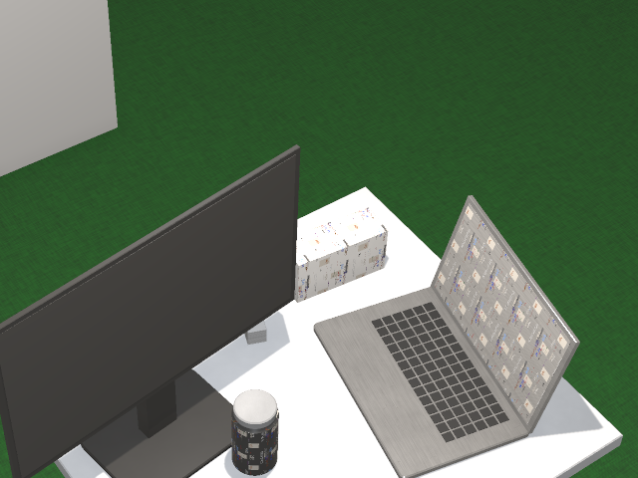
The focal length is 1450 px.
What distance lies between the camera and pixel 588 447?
7.329ft

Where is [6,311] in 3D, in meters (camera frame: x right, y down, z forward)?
(-0.722, 0.167, 3.361)

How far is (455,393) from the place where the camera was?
7.484 feet

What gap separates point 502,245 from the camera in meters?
2.244

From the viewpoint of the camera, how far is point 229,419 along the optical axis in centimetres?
223.2

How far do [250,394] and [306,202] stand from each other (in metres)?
1.567

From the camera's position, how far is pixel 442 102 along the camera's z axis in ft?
12.915

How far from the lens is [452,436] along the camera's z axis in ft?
7.291

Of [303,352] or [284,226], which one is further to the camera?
[303,352]

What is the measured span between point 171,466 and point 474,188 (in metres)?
1.721

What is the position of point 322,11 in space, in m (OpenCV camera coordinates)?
(0.010, -0.657, 4.195)

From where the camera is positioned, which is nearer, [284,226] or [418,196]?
[284,226]

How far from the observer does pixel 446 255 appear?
7.830 feet

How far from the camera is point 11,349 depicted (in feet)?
5.962

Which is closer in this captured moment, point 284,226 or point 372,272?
point 284,226

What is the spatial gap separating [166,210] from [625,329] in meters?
1.149

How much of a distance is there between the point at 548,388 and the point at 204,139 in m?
1.806

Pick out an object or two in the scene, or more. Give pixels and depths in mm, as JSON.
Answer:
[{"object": "box", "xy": [339, 253], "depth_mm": 2384}, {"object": "monitor", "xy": [151, 336], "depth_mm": 2027}]
